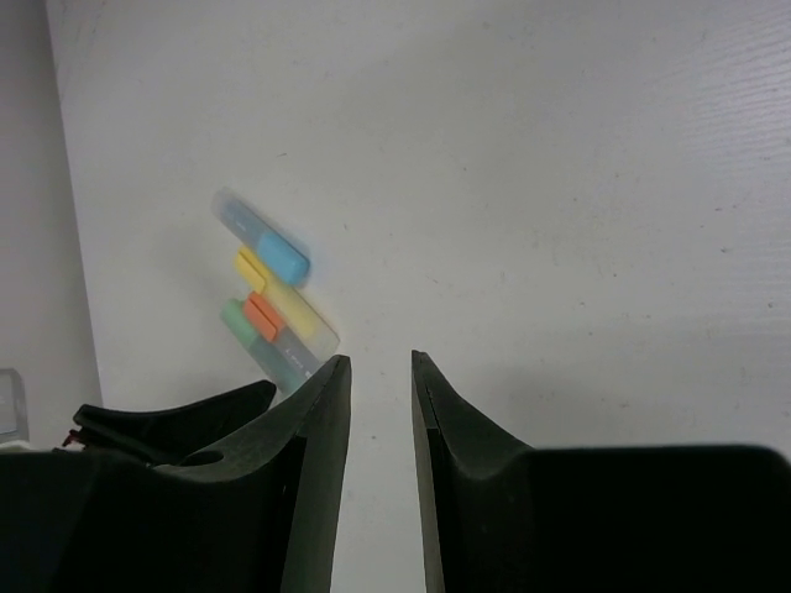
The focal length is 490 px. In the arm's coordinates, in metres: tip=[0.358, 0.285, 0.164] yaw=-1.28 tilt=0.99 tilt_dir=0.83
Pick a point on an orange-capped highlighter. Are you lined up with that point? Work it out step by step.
Orange-capped highlighter: pixel (262, 315)
Where the gripper would land if lowered straight down: (547, 321)
Offset right in the image ~ -0.215 m
Offset up in the image ~ -0.007 m
Image right, in the arm's axes = (cos(yaw), sin(yaw)) = (cos(-1.28), sin(-1.28)) = (0.287, -0.958)
Image up, in the arm's axes = (-sin(yaw), cos(yaw)) = (0.958, 0.287)
Move = offset right * image right + offset up * image up = -0.215 * (0.287, -0.958) + (-0.007) * (0.958, 0.287) = (-0.068, 0.204) m
New position = tip + move = (0.358, 0.285) + (-0.068, 0.204) = (0.290, 0.489) m
Distance to move = sqrt((-0.068)**2 + 0.204**2) = 0.215 m
Lined up (within 0.02 m)? 0.215 >= 0.02, so no
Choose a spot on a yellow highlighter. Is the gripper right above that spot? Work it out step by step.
Yellow highlighter: pixel (298, 314)
Where the gripper would land if lowered straight down: (547, 321)
Offset right in the image ~ -0.180 m
Offset up in the image ~ -0.005 m
Image right, in the arm's axes = (cos(yaw), sin(yaw)) = (cos(-1.28), sin(-1.28)) = (0.287, -0.958)
Image up, in the arm's axes = (-sin(yaw), cos(yaw)) = (0.958, 0.287)
Move = offset right * image right + offset up * image up = -0.180 * (0.287, -0.958) + (-0.005) * (0.958, 0.287) = (-0.056, 0.171) m
New position = tip + move = (0.358, 0.285) + (-0.056, 0.171) = (0.302, 0.456) m
Distance to move = sqrt((-0.056)**2 + 0.171**2) = 0.180 m
Lined up (within 0.02 m)? 0.180 >= 0.02, so no
